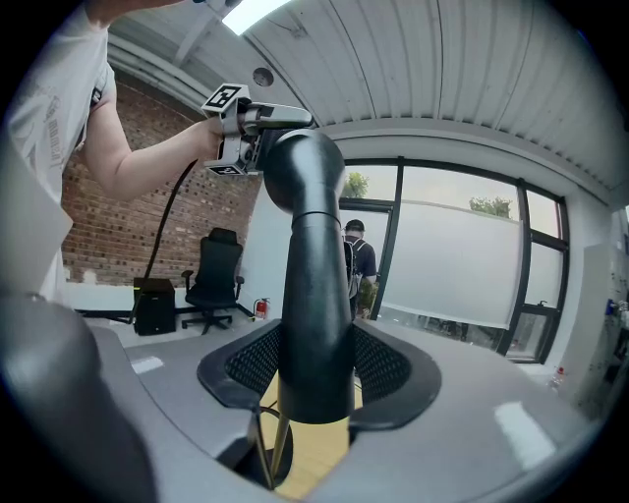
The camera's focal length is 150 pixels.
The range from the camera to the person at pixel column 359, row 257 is 126 cm.
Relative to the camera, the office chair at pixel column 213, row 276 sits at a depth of 161 cm.
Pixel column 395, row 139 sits 138 cm from the camera.
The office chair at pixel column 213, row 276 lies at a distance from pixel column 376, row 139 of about 262 cm.
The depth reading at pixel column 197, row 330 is 134 cm.
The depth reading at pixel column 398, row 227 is 157 cm.
